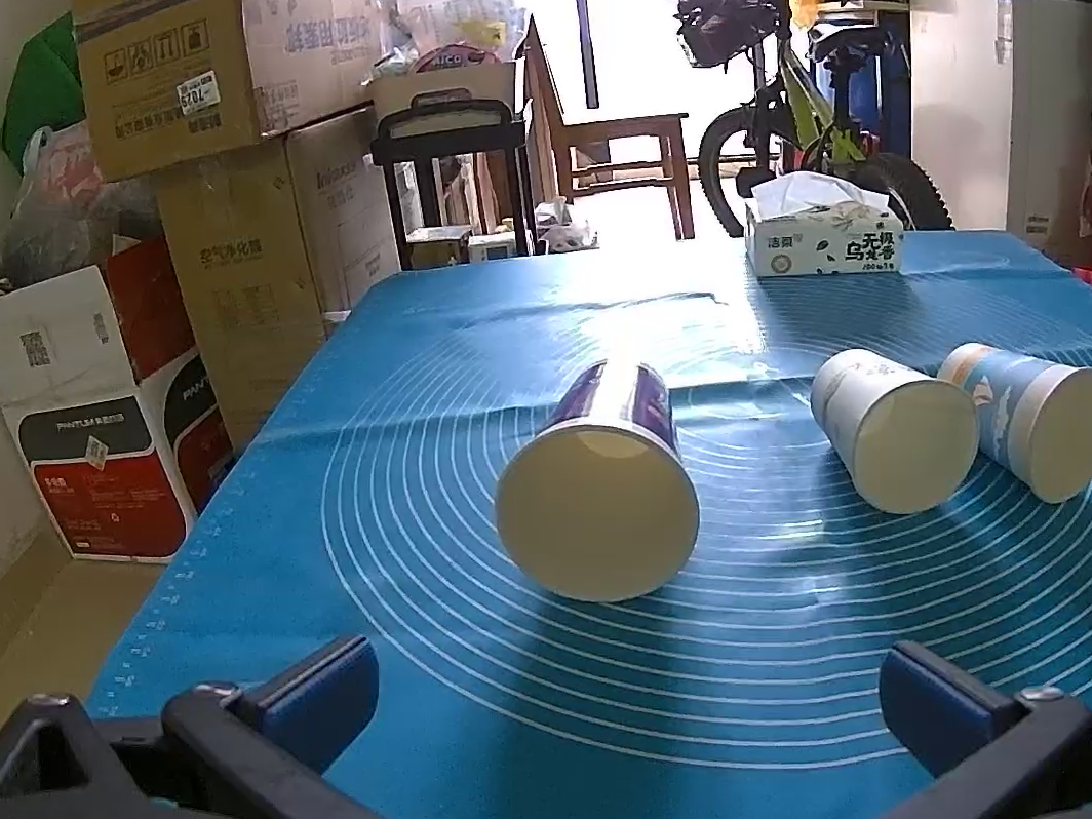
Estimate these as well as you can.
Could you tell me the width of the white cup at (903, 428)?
approximately 6.3cm

